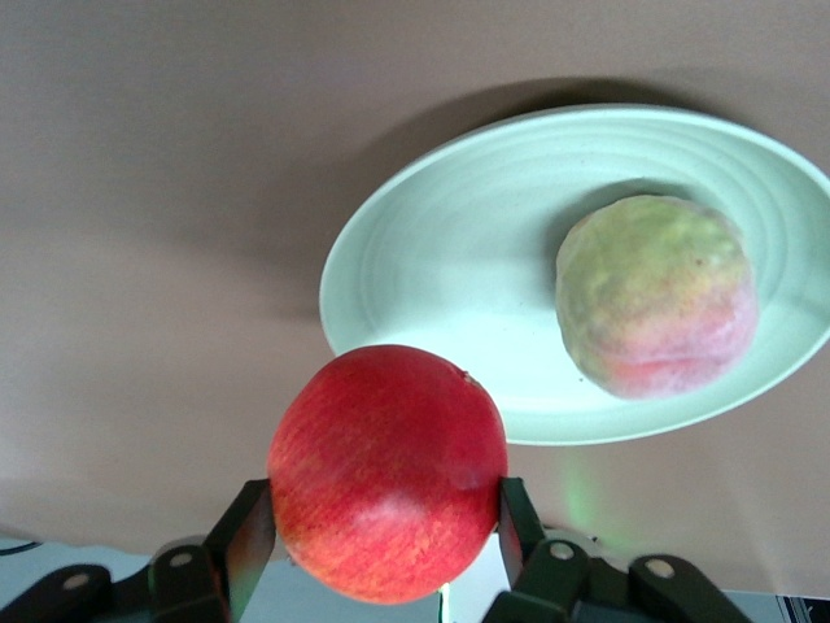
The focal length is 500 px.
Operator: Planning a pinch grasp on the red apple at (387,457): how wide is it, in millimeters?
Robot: About 72 mm across.
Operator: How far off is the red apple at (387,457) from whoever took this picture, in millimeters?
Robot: About 136 mm from the camera.
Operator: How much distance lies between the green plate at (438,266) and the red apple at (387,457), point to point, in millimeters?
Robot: They're about 113 mm apart.
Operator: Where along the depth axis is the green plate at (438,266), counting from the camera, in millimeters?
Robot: 230 mm from the camera.
